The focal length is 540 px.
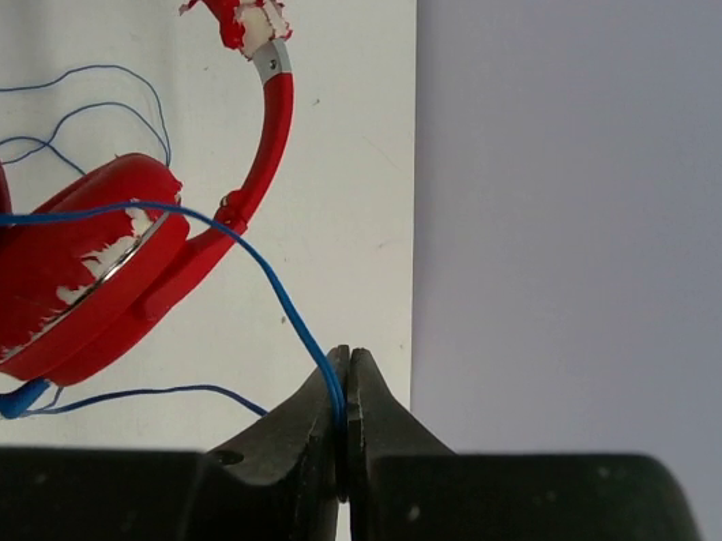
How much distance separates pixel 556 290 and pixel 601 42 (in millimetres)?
247

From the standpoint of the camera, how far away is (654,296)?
19.87 inches

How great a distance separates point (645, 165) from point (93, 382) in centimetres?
50.4

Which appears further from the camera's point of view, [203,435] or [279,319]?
[279,319]

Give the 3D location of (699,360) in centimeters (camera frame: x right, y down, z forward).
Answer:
(31.7, 8.4, 48.5)

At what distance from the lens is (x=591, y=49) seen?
0.52m

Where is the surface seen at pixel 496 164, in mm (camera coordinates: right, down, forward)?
(150, -117, 594)

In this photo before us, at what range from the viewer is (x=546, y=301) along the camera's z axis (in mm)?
571

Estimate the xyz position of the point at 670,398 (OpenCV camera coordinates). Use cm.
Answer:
(30.1, 12.4, 50.2)

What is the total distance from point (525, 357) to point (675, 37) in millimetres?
341

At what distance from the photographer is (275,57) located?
22.0cm

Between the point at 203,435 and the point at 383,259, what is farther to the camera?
the point at 383,259

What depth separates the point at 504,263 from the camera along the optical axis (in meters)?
0.60

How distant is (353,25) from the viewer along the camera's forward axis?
54.3cm

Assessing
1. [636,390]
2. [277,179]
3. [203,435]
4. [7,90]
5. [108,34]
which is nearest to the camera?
[7,90]

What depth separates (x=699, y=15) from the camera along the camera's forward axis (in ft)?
1.53

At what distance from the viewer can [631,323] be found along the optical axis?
0.52 m

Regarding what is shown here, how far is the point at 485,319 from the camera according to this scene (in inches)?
24.30

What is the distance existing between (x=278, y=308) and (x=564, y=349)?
12.06 inches

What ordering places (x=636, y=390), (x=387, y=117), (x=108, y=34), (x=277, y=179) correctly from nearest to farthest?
1. (x=108, y=34)
2. (x=277, y=179)
3. (x=636, y=390)
4. (x=387, y=117)

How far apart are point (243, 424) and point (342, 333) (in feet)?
0.48

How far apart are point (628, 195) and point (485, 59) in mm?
215

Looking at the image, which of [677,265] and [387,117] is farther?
[387,117]
